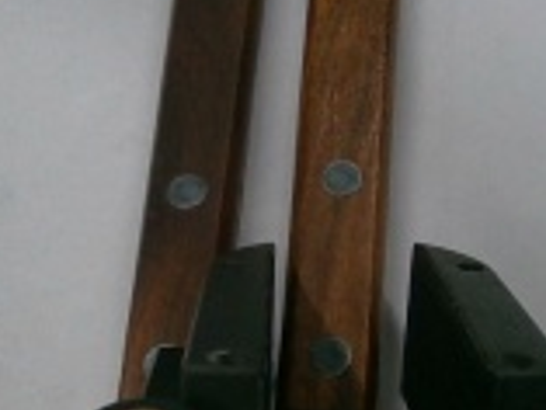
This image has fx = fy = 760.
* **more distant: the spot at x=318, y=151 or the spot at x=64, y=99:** the spot at x=64, y=99
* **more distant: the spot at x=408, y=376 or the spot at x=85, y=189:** the spot at x=85, y=189
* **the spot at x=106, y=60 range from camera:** 0.138 metres
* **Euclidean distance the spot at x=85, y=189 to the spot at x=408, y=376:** 0.065 metres
